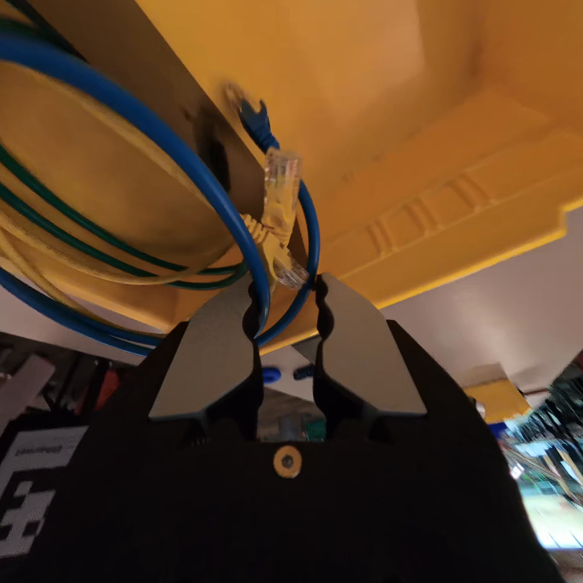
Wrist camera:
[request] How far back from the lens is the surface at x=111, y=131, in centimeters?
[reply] 13.9 cm
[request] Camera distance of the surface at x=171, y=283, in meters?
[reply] 0.191 m
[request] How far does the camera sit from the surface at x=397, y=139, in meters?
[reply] 0.160 m
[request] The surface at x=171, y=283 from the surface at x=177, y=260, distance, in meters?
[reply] 0.034 m
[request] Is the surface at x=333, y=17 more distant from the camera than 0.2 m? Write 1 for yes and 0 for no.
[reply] 0
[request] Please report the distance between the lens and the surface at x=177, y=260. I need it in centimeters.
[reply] 21.7 cm
